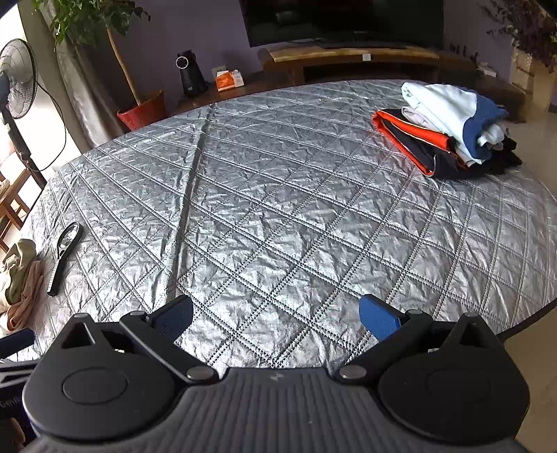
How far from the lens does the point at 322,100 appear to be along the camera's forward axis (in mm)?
537

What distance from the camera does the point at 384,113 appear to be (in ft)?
1.29

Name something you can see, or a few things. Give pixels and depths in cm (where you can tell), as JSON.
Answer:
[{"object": "fan", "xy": [15, 83]}, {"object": "cover", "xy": [296, 208], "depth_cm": 32.9}, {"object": "wooden TV bench", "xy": [348, 59], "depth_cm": 90.2}, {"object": "red plant pot", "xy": [142, 111], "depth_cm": 96.4}]

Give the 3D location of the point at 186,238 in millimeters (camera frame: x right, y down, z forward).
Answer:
(-120, 2, 329)

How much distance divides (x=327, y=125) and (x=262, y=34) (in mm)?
856

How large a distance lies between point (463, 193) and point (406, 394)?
0.36 meters

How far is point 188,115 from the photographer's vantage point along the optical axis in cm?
60.6

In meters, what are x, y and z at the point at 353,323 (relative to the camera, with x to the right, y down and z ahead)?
(0.071, 0.080, 0.222)

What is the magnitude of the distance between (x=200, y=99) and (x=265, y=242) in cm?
108.4

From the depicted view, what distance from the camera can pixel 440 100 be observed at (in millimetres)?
289

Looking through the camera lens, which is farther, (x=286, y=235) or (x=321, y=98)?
(x=321, y=98)

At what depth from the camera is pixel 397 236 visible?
276mm

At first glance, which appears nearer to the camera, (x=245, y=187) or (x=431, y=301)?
(x=431, y=301)

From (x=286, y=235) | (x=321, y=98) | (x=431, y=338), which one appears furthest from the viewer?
(x=321, y=98)

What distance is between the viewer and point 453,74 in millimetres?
923

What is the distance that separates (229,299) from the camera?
262mm

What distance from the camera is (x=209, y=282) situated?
0.917ft

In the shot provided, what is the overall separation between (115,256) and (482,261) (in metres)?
0.49
